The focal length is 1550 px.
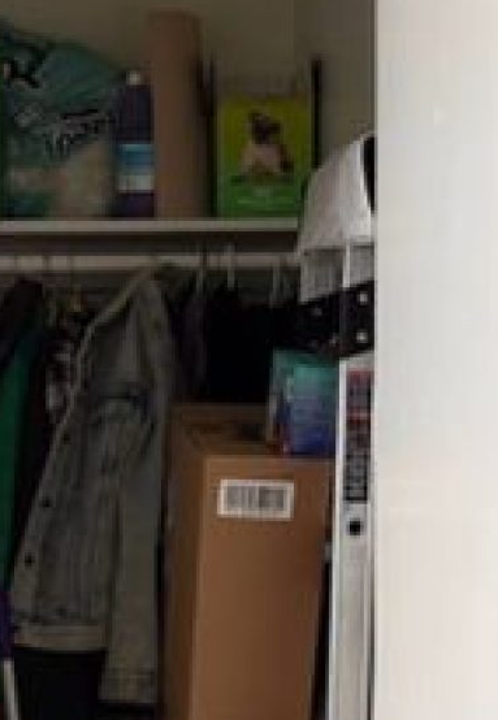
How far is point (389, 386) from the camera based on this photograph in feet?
5.34

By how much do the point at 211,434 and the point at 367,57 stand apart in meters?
0.65

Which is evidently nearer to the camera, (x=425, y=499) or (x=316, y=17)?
(x=425, y=499)

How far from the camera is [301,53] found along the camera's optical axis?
3.07 metres

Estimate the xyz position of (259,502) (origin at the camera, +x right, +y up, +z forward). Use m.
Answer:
(0.01, -0.19, 2.06)

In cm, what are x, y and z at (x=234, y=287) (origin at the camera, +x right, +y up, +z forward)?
(-3, 13, 291)

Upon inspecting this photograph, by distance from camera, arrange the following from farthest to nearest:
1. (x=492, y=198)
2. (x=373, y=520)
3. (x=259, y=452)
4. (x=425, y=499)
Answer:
(x=259, y=452) → (x=373, y=520) → (x=425, y=499) → (x=492, y=198)

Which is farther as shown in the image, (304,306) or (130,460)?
(130,460)

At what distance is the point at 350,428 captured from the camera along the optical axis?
75.1 inches

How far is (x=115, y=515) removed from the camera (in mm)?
2649

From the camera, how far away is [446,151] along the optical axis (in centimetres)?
138

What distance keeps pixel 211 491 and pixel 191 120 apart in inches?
41.0

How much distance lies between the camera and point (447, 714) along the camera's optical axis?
1392mm

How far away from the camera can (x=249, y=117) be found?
9.48ft

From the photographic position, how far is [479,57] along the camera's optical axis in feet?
4.22

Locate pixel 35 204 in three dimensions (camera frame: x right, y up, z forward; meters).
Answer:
(-0.39, 0.28, 2.87)

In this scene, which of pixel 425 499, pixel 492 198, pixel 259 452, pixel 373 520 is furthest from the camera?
pixel 259 452

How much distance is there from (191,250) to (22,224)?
0.36 m

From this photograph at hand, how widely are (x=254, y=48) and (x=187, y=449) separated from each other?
1.13 metres

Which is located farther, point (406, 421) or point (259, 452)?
point (259, 452)

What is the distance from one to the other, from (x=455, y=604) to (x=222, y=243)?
1676 millimetres

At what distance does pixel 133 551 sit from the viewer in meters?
2.57

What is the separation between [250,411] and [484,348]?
1.33 meters
